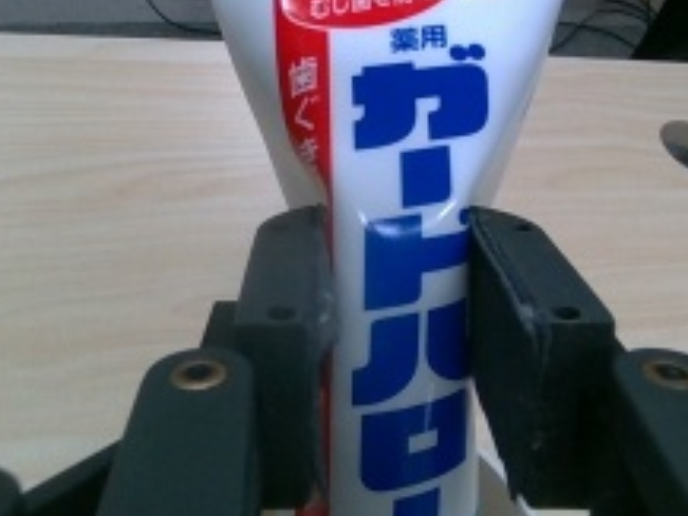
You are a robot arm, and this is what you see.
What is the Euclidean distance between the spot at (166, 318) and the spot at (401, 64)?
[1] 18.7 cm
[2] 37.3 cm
1
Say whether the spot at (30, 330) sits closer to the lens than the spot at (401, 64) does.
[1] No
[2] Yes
1
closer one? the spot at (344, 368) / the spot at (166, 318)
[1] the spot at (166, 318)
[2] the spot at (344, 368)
2
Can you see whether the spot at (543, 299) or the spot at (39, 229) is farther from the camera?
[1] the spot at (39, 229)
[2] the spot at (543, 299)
1
